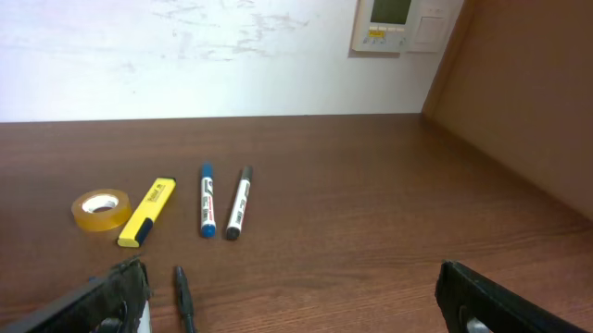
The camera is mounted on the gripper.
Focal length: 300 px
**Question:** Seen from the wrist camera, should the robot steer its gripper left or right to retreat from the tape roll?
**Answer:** Right.

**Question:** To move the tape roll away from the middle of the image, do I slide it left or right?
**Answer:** Left.

